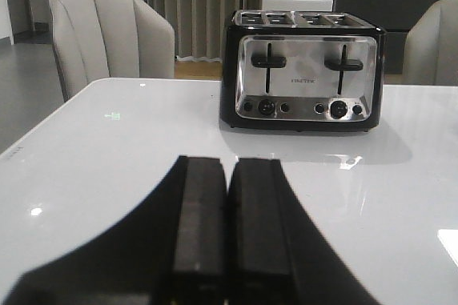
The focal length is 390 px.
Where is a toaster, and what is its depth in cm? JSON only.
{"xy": [303, 70], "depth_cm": 62.1}
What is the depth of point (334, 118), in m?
0.632
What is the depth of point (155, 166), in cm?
54.1
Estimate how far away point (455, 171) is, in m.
0.543
